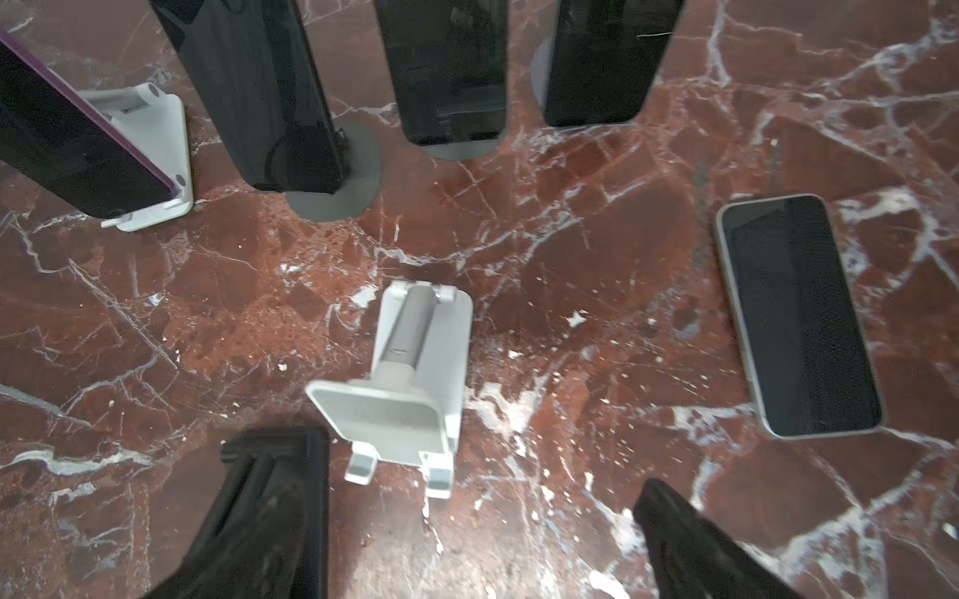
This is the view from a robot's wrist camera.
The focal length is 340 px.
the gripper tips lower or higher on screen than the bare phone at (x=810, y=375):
Lower.
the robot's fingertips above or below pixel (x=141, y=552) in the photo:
Above.
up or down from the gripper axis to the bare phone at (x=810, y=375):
You'd move down.
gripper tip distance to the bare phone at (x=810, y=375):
10 inches.
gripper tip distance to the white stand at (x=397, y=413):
3 inches.
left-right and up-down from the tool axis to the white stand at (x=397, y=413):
Left 1 inch and down 1 inch.
